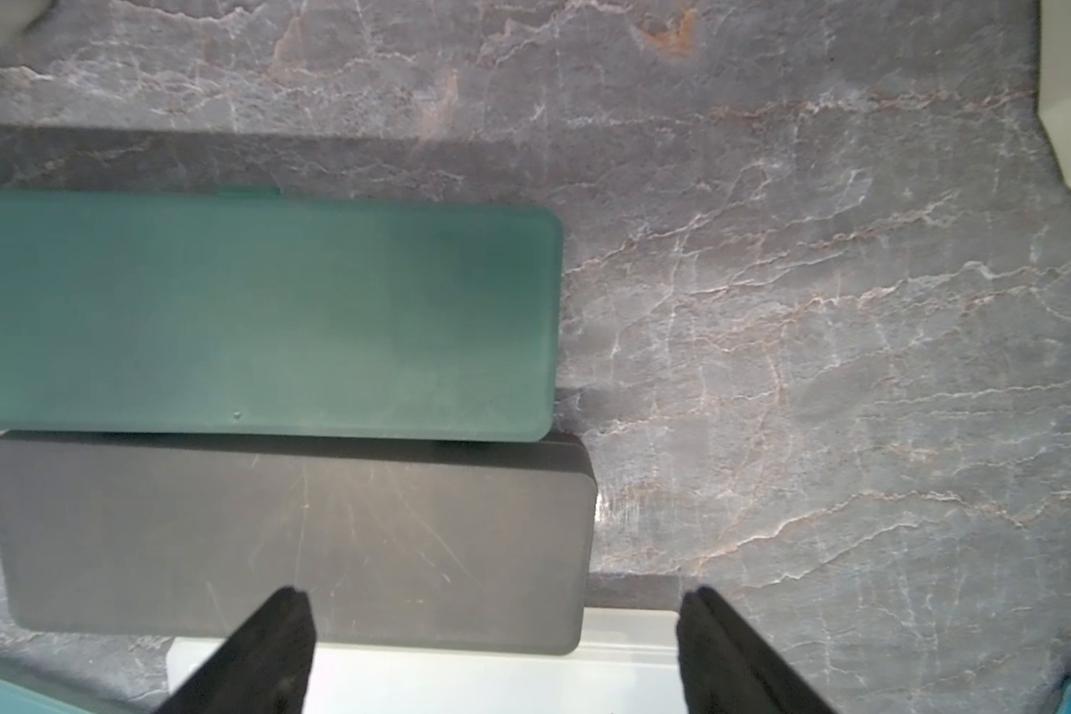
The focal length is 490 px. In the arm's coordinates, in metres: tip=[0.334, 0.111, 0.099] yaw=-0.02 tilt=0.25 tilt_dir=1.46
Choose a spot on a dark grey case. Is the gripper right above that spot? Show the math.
Dark grey case: at (280, 520)
Spot straight below the gripper: (486, 475)
Gap right in the picture ≈ -0.066 m
Gap up in the picture ≈ -0.015 m
Picture right, in the arm's axes = (cos(yaw), sin(yaw)) = (cos(-0.02), sin(-0.02)) = (1.000, -0.020)
Picture up, in the arm's axes = (-sin(yaw), cos(yaw)) = (0.020, 1.000)
Move = gap right · picture right + gap up · picture up = -0.066 · (1.000, -0.020) + (-0.015) · (0.020, 1.000) = (-0.066, -0.014) m
New position = tip + move = (0.334, 0.111) + (-0.066, -0.014) = (0.268, 0.097) m
Distance to move = √((-0.066)² + (-0.014)²) = 0.067 m
Lined up (within 0.02 m)? 0.067 ≥ 0.02, so no
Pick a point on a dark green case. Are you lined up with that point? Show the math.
Dark green case: at (227, 310)
Spot straight below the gripper: (486, 475)
Gap right in the picture ≈ -0.075 m
Gap up in the picture ≈ 0.049 m
Picture right, in the arm's axes = (cos(yaw), sin(yaw)) = (cos(-0.02), sin(-0.02)) = (1.000, -0.020)
Picture up, in the arm's axes = (-sin(yaw), cos(yaw)) = (0.020, 1.000)
Move = gap right · picture right + gap up · picture up = -0.075 · (1.000, -0.020) + 0.049 · (0.020, 1.000) = (-0.074, 0.051) m
New position = tip + move = (0.334, 0.111) + (-0.074, 0.051) = (0.260, 0.162) m
Distance to move = √((-0.074)² + 0.051²) = 0.090 m
Lined up (within 0.02 m)? 0.090 ≥ 0.02, so no
